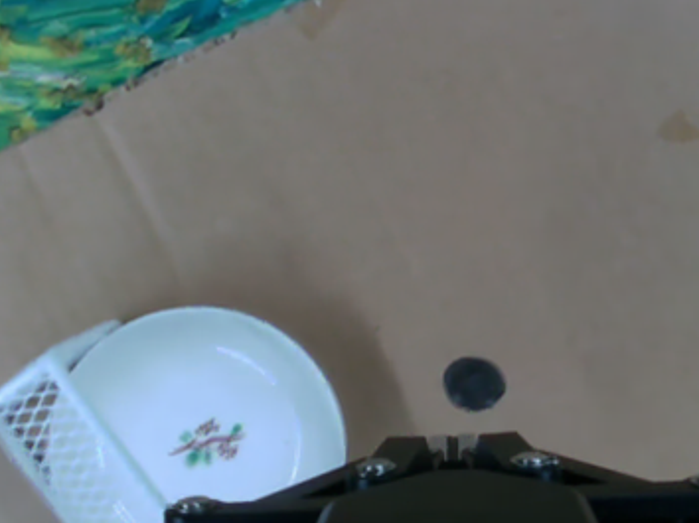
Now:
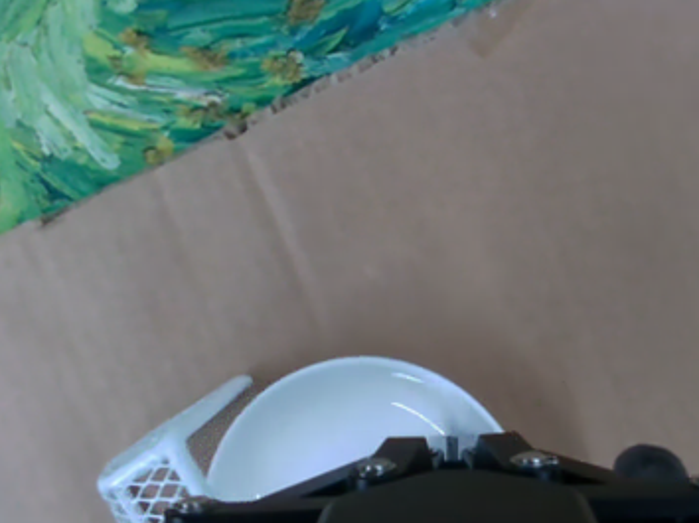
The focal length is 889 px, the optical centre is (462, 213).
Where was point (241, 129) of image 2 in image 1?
[98, 106]
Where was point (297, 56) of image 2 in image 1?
[146, 42]
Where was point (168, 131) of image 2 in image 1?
[31, 111]
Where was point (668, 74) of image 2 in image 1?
[464, 50]
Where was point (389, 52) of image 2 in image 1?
[230, 36]
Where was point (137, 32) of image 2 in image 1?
[0, 25]
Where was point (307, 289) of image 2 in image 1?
[164, 245]
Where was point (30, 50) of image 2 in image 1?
out of view
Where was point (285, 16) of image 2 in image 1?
[134, 8]
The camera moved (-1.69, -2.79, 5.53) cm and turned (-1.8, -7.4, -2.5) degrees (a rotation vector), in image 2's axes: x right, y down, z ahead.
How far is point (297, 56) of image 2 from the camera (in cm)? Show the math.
Match in image 1: (146, 42)
Lens distortion: small
Corrected for the turn = (146, 42) rotated by (1.8, 7.4, 2.5) degrees = (277, 9)
Disparity in y = 9 - 56 = -47 px
Pixels from centre = 9 - 213 = -204 px
Depth = (focal length * move down - pixels from centre * move ahead) / disparity = (889 * (-2.79) - (-204) * 5.53) / (-47) = (-2480.31 - (-1128.12)) / (-47) = -1352.19 / (-47) = 28.8 cm
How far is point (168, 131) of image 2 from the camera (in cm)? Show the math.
Match in image 1: (31, 111)
Lens distortion: small
Corrected for the turn = (31, 111) rotated by (1.8, 7.4, 2.5) degrees = (169, 73)
Disparity in y = 73 - 131 = -58 px
Pixels from centre = 73 - 213 = -140 px
Depth = (focal length * move down - pixels from centre * move ahead) / disparity = (889 * (-2.79) - (-140) * 5.53) / (-58) = (-2480.31 - (-774.2)) / (-58) = -1706.11 / (-58) = 29.4 cm
